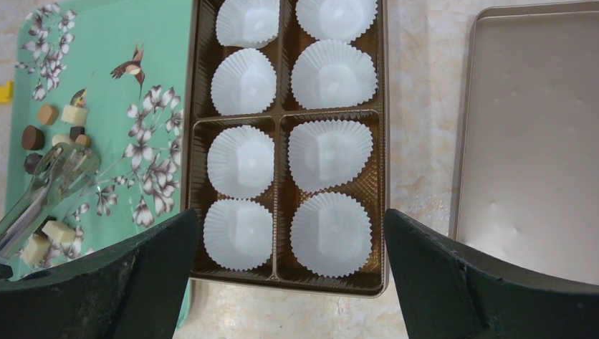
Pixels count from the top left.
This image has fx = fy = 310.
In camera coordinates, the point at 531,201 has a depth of 270 millimeters.
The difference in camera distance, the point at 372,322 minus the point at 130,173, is -96 millimeters.
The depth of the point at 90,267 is 78 millimeters.
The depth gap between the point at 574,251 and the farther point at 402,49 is 60 millimeters.
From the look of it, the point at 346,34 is 317 millimeters from the camera.
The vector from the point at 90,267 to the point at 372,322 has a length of 281 millimeters.
